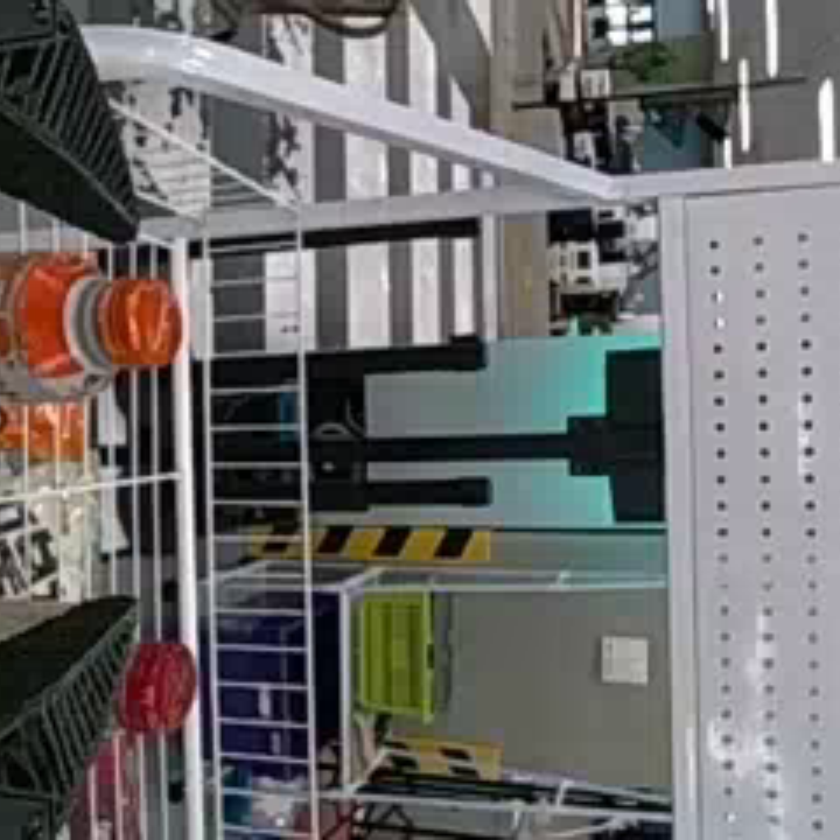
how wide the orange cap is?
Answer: about 3 centimeters
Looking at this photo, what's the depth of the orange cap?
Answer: about 31 centimeters
